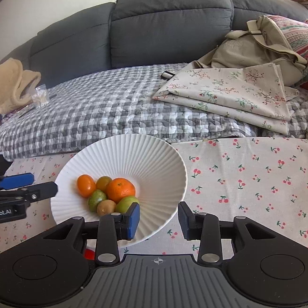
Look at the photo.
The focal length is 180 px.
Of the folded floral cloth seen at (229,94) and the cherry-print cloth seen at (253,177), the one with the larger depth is the folded floral cloth.
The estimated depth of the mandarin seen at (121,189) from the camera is 24 cm.
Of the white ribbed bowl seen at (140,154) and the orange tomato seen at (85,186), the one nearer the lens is the orange tomato.
